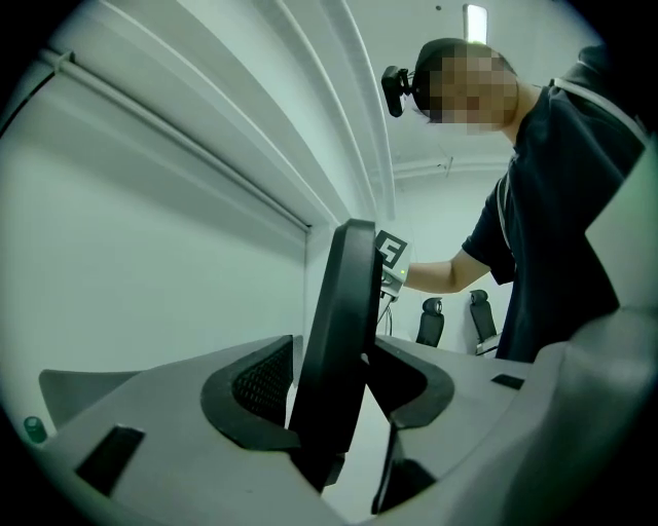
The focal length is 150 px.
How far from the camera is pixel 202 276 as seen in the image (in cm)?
51.3

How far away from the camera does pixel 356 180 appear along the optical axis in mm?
1098

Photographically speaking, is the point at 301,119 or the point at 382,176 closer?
the point at 301,119

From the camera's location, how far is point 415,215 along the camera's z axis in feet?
6.286

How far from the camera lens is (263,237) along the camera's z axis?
2.811 feet

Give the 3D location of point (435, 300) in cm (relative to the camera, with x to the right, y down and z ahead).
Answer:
(100.9, 36.8, 125.5)

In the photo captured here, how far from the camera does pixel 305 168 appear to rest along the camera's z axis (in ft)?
3.022

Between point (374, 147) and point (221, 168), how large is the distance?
881mm

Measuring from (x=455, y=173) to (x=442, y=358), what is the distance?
114.73 inches

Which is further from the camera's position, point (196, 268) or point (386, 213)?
point (386, 213)

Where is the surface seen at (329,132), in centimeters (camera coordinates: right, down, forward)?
(1.6, -93.2, 92.7)

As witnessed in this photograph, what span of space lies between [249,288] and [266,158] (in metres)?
0.646

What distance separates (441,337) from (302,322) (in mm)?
1533

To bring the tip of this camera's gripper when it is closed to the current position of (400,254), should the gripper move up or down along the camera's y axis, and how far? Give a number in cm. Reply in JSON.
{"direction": "up", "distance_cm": 6.4}

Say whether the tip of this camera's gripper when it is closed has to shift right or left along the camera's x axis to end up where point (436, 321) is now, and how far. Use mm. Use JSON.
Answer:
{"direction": "right", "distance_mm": 987}

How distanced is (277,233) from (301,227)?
1.021 ft

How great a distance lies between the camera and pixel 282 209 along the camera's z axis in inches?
39.13

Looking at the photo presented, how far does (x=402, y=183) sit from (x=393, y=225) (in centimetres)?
74.7

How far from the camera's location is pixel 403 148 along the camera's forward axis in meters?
1.622

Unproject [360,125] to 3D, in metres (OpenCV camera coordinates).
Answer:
(0.367, -1.507, 1.379)

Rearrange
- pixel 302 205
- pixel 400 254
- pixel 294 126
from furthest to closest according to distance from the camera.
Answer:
pixel 302 205 → pixel 294 126 → pixel 400 254

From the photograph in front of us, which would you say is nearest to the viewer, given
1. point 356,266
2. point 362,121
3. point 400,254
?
point 356,266

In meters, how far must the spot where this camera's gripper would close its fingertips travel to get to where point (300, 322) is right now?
1.055

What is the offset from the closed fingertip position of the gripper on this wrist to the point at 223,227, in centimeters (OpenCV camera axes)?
(-48.1, -20.7, 51.4)

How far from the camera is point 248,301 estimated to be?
0.704 meters

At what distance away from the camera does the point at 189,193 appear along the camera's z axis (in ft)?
1.558

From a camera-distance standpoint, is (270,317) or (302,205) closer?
(270,317)
